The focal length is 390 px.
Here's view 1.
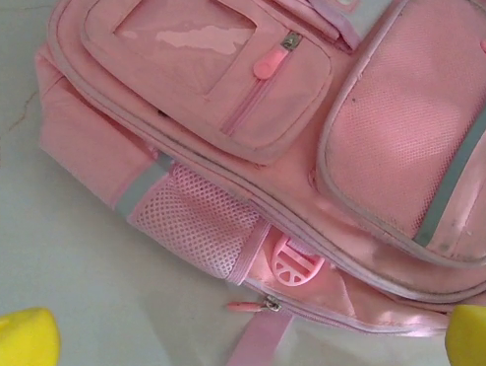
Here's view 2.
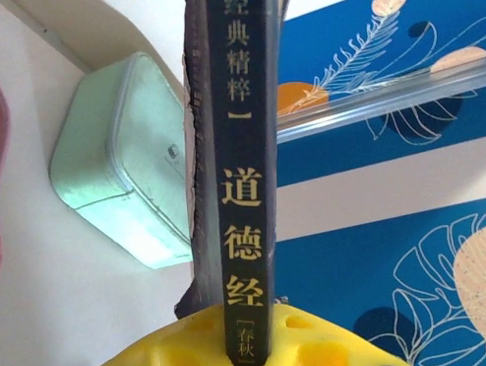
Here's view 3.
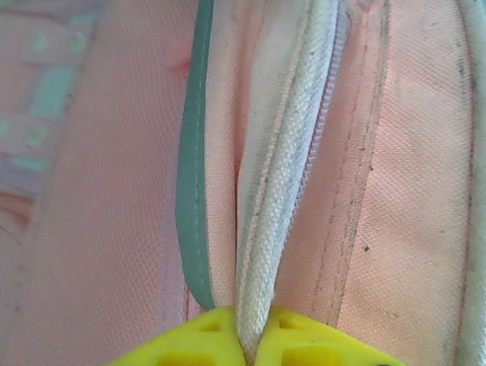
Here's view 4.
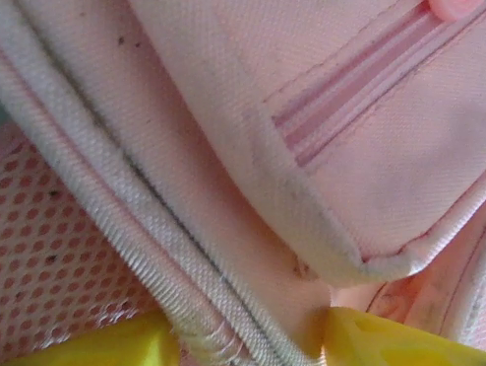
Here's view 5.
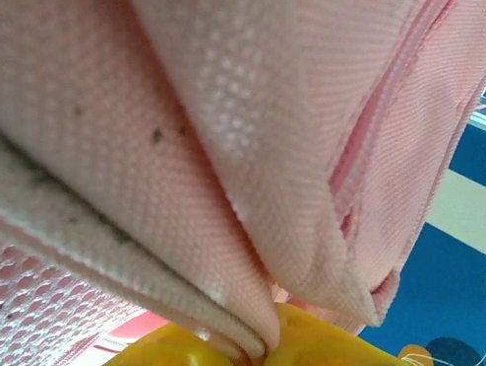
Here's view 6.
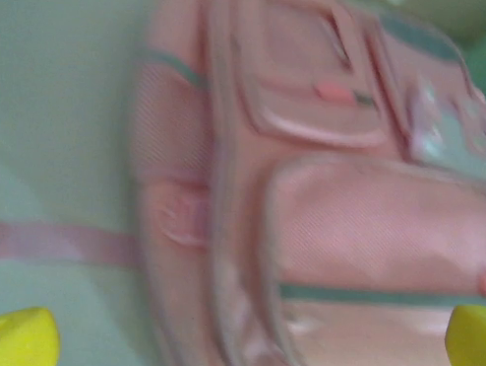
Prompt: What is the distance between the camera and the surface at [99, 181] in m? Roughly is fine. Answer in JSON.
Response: {"estimate_m": 0.30}

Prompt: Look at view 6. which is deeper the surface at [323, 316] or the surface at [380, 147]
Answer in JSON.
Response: {"estimate": "surface at [380, 147]"}

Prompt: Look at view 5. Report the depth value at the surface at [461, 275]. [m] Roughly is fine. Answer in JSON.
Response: {"estimate_m": 0.68}

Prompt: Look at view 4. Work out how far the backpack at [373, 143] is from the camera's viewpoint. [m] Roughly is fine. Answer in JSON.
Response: {"estimate_m": 0.09}

